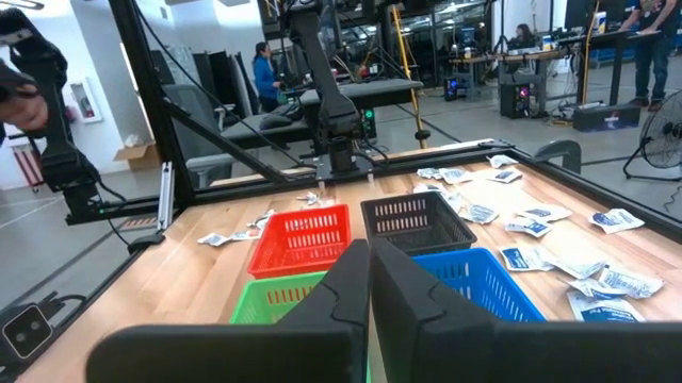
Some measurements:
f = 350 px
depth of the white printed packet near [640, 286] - 33.1 cm
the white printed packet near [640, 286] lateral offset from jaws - 28.0 cm to the right
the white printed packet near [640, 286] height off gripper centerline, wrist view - 14.5 cm down
